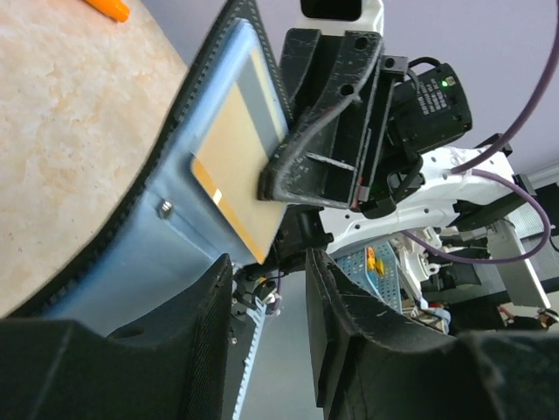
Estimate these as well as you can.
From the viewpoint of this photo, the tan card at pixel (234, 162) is 0.137 m away.
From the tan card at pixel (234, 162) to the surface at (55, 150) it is 0.333 m.
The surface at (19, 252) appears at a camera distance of 0.319 m.
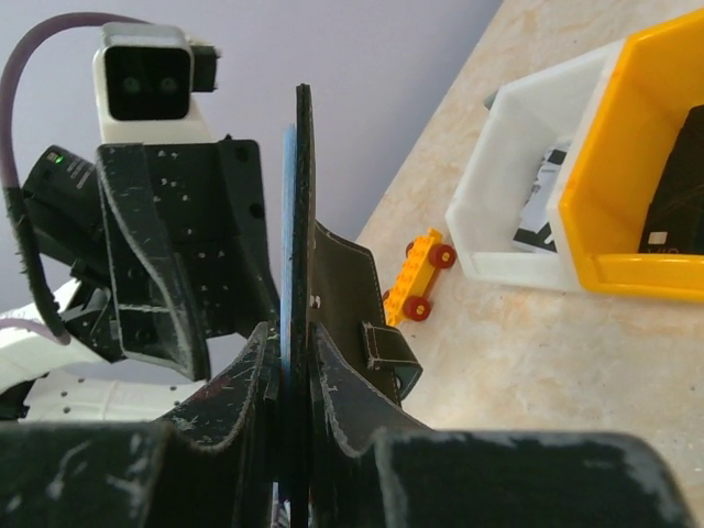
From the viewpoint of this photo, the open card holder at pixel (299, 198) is 0.111 m away.
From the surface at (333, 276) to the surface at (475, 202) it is 0.275 m.
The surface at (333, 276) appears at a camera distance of 0.206 m.
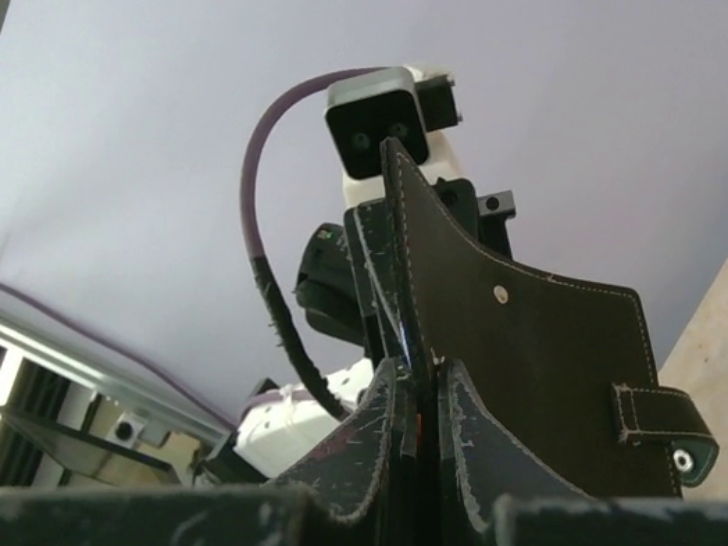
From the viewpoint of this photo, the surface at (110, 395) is 0.875 m away.
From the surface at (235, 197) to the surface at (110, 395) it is 0.331 m.
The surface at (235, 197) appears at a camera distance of 0.801 m.
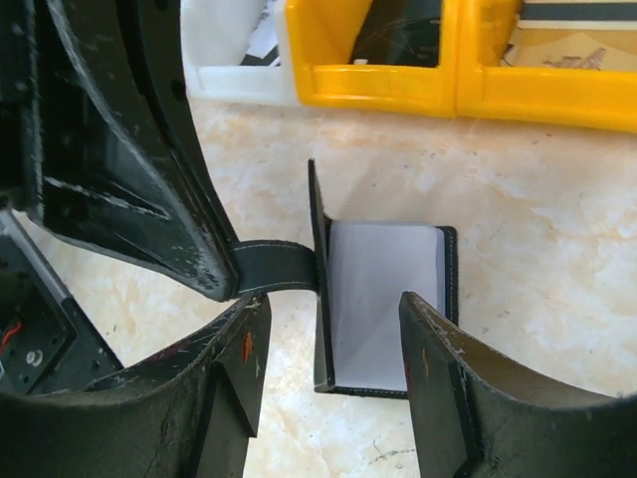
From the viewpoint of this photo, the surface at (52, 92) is 0.153 m away.
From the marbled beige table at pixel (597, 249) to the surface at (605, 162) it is 0.053 m.
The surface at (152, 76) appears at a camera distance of 0.160 m.
